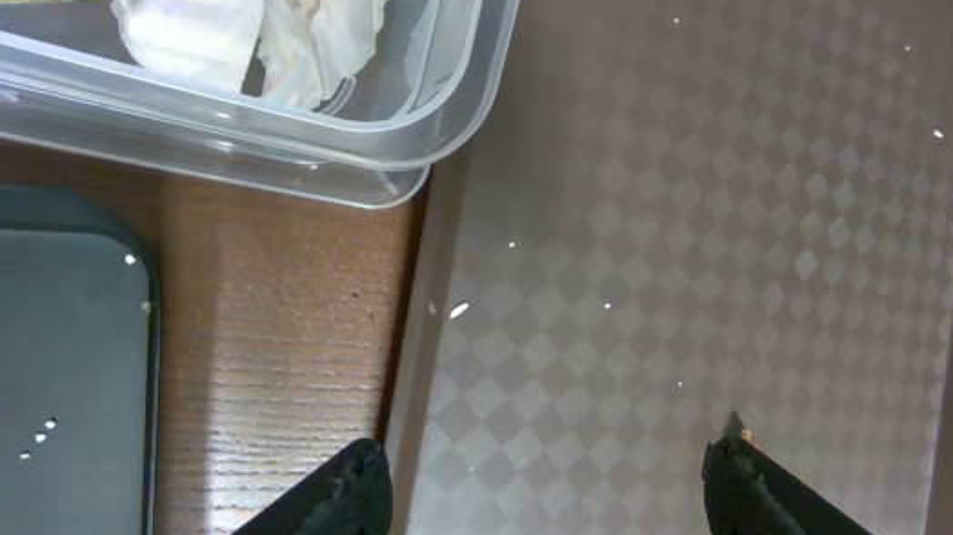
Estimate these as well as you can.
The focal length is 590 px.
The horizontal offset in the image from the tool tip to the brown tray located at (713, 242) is 7.2 centimeters right.
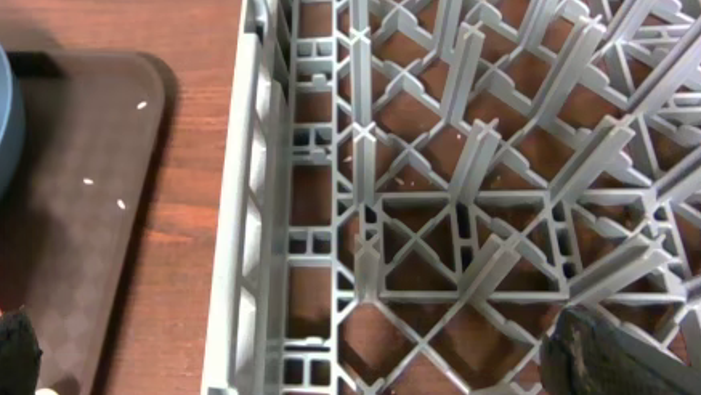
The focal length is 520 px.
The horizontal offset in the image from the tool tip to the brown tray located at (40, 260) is 15.2 centimeters left.
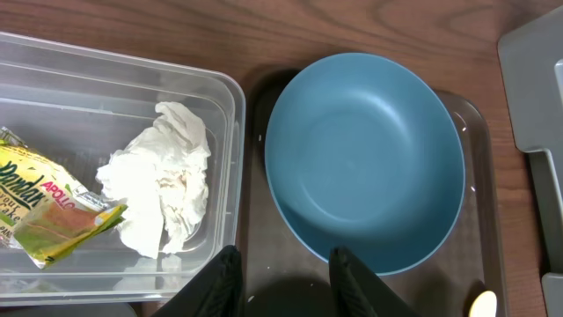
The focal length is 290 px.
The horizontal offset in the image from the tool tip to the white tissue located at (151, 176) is 9.3 centimeters left.
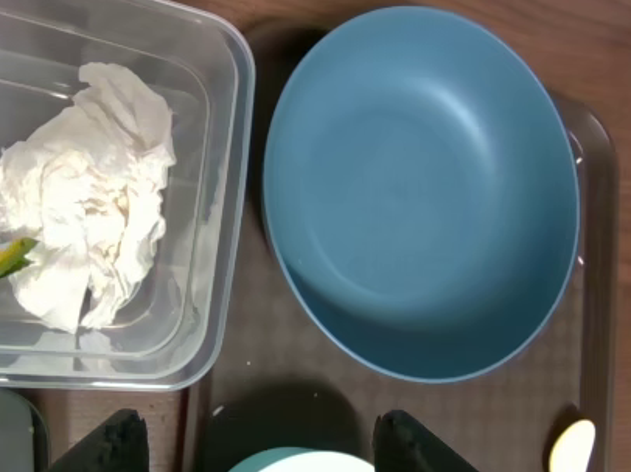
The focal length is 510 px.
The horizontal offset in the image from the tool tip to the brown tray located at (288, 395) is 1.7 centimeters right.
